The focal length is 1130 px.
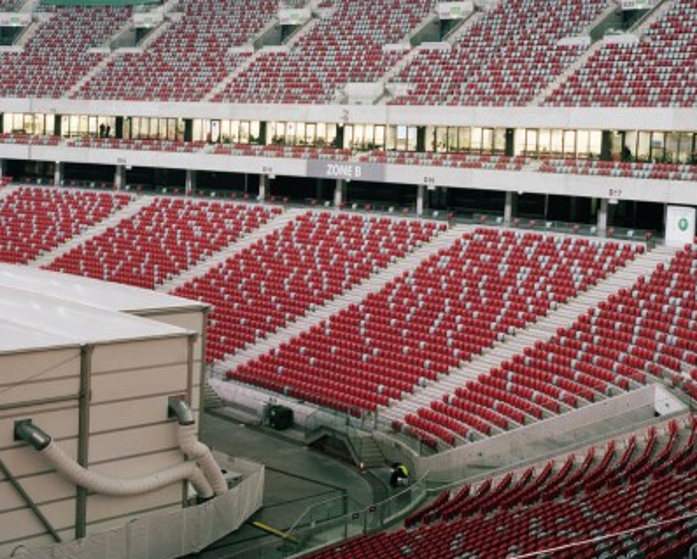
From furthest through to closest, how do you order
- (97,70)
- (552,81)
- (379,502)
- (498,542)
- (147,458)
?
(97,70) → (552,81) → (379,502) → (147,458) → (498,542)

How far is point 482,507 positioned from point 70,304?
34.8ft

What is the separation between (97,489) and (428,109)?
109 ft

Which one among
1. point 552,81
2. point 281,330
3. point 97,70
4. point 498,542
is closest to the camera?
point 498,542

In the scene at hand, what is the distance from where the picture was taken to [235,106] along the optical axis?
5799 centimetres

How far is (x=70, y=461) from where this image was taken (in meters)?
21.8

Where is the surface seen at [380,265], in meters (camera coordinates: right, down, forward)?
(1.27, -0.55, 44.36)

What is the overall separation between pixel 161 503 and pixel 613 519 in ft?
33.0

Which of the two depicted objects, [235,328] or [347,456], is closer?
[347,456]

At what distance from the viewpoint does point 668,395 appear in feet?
95.3

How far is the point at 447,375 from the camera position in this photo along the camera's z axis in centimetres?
3488

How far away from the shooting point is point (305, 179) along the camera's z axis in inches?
2319

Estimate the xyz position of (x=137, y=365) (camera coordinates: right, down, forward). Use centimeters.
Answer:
(-429, 174, 2317)

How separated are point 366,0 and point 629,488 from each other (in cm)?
4606

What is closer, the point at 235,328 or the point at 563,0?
the point at 235,328

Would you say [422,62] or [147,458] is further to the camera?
[422,62]

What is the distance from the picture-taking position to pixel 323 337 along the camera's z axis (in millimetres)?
39201

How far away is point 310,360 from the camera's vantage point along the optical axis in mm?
37952

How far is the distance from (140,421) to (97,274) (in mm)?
26188

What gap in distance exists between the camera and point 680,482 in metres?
20.1

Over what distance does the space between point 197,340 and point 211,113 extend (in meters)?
35.8

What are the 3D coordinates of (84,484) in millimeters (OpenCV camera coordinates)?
(-5082, 3943, 22106)

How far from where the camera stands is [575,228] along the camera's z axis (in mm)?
45537
